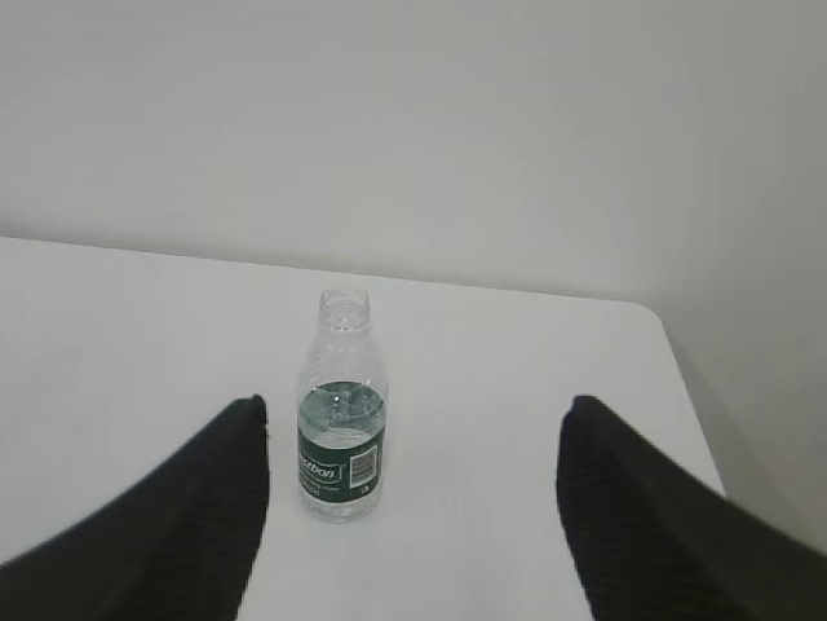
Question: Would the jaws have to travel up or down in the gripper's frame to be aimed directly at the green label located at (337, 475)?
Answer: In the end effector's frame, pointing straight at the green label located at (337, 475) requires the gripper to move down.

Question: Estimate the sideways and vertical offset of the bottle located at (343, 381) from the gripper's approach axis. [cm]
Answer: The sideways and vertical offset from the gripper's axis to the bottle located at (343, 381) is 3.7 cm left and 13.8 cm down.

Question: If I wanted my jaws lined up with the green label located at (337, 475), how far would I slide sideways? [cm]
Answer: For the green label located at (337, 475): 4.3 cm left.

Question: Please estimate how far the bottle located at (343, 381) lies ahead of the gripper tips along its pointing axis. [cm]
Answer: About 22.8 cm along the axis.

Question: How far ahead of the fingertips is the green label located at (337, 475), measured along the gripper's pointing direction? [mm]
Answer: Approx. 225 mm.

